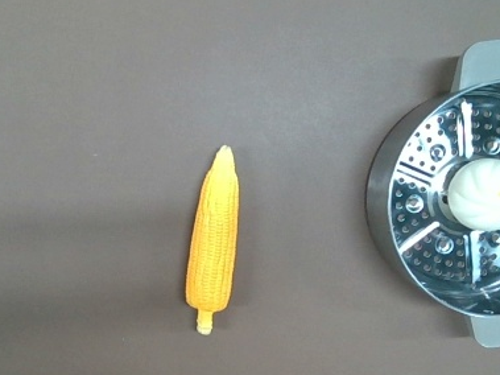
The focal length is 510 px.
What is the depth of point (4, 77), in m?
0.553
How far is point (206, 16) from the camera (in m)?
0.541
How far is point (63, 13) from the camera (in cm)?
54.1
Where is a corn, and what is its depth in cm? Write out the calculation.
Location: (209, 267)
Edges: (202, 333), (225, 145)
Size in the image = √((225 - 202)² + (333 - 145)²) = 189 px
Physical size ≈ 21.5 cm
Distance from the camera = focal length × physical size / size in the image = 510 × 21.5 / 189 = 58.0 cm
